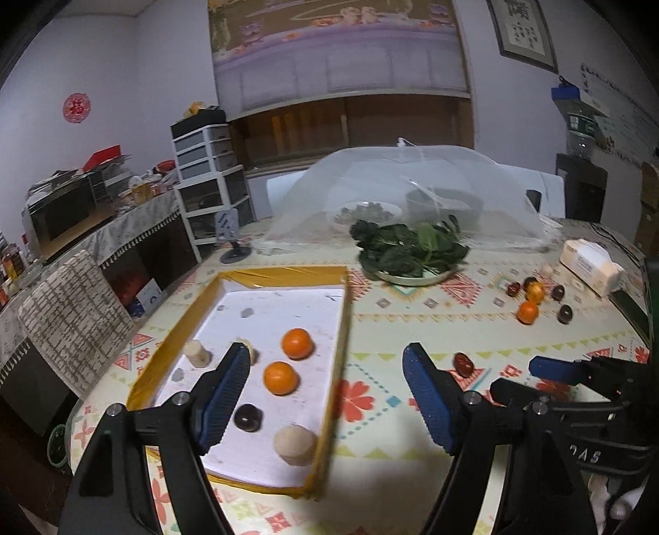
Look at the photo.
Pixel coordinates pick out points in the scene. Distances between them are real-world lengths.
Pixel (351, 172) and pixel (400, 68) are 106.3cm apart.
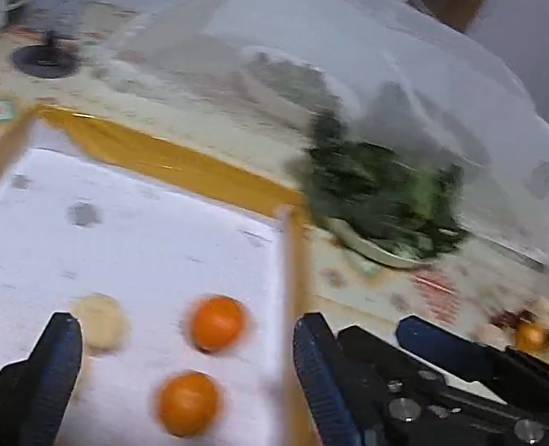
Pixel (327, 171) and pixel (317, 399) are 34.9cm apart.
